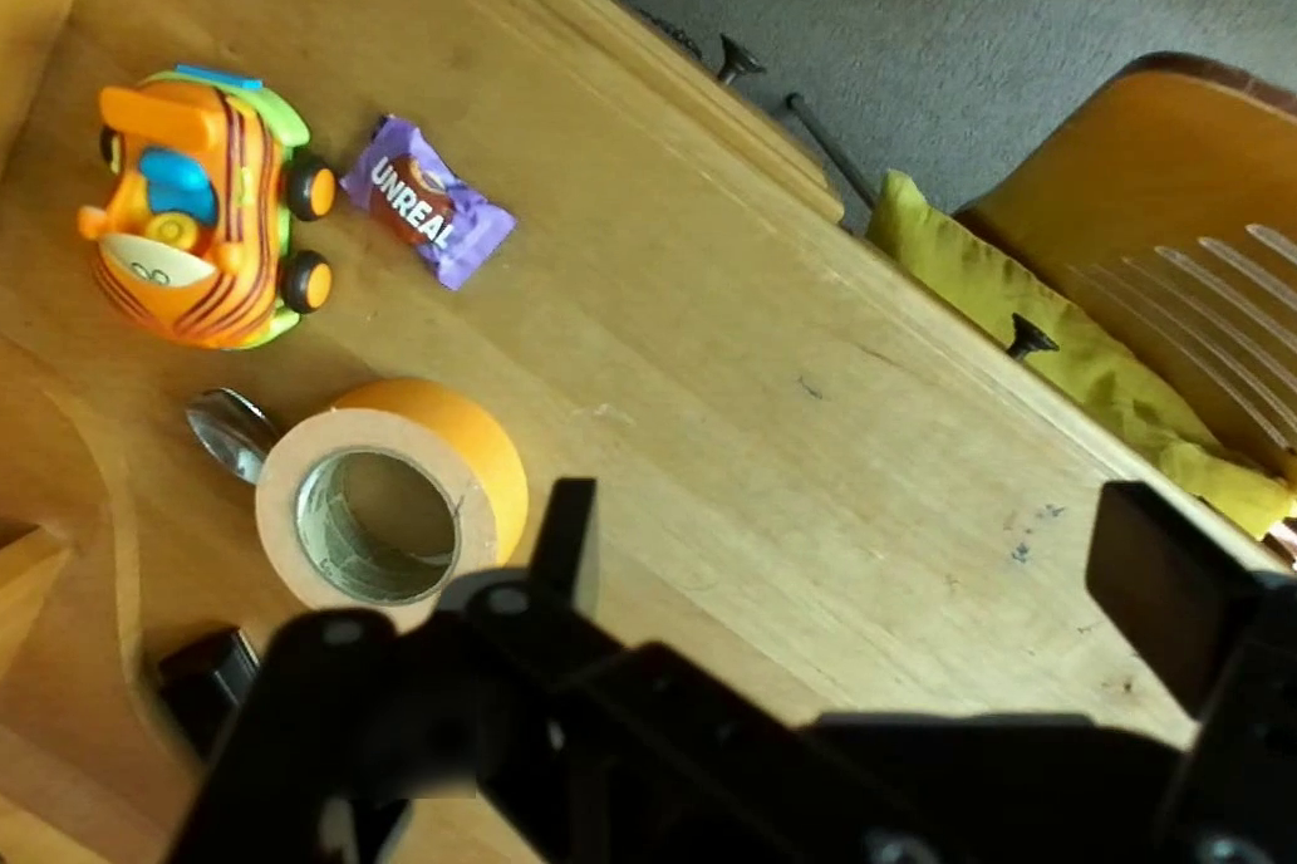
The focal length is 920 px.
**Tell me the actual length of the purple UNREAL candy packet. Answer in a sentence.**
The object referred to as the purple UNREAL candy packet is roughly 7.1 cm long.

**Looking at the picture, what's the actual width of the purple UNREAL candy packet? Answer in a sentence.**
Side to side, the width of the purple UNREAL candy packet is about 3.7 cm.

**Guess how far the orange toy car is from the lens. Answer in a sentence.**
Relative to the camera, the orange toy car sits at a depth of 38.4 cm.

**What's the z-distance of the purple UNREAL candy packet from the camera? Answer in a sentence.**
The distance between the camera and the purple UNREAL candy packet comes out to 40.7 cm.

